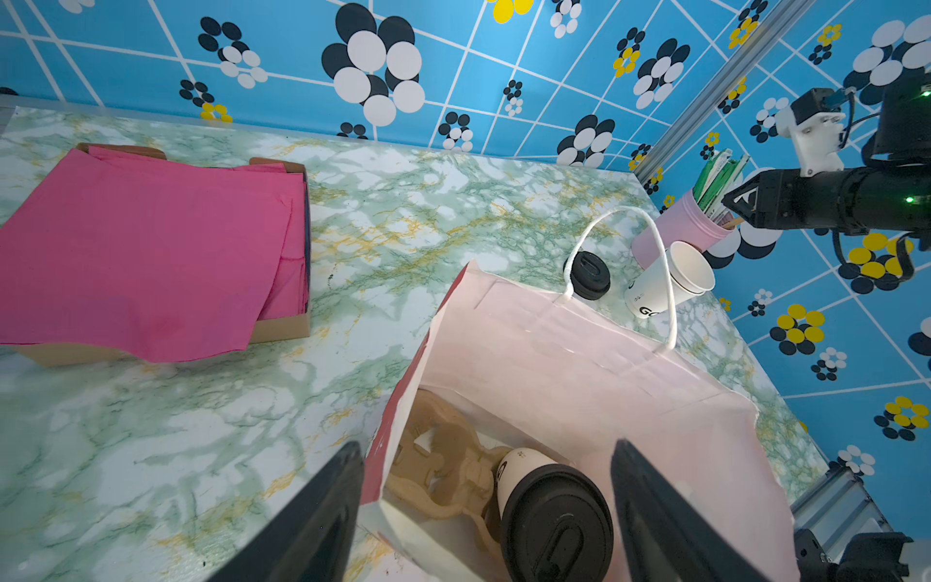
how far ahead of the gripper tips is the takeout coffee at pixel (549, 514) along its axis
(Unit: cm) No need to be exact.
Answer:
8 centimeters.
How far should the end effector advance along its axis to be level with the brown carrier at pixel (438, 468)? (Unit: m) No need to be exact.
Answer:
0.16 meters.
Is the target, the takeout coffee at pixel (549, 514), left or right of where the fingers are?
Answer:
Right.
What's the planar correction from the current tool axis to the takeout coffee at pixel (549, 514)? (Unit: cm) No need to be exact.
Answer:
Right: 5 centimeters, then down: 18 centimeters.
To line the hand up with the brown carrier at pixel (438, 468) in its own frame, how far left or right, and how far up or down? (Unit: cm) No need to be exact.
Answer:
Left: 5 centimeters, then down: 24 centimeters.
